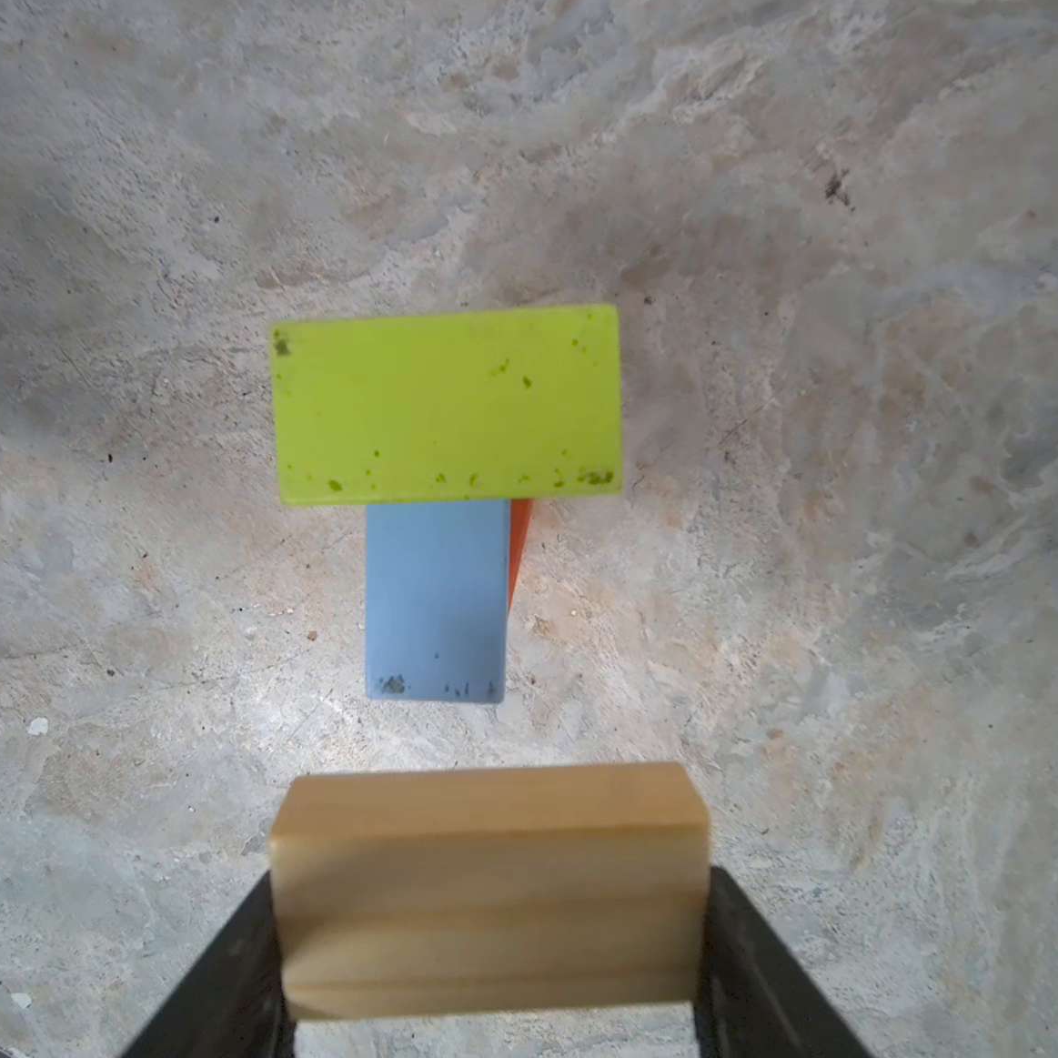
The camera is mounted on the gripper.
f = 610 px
From the viewpoint of this photo, the plain tan wood block at (464, 889) is eight centimetres away.
At its longest, the plain tan wood block at (464, 889) measures roughly six centimetres.
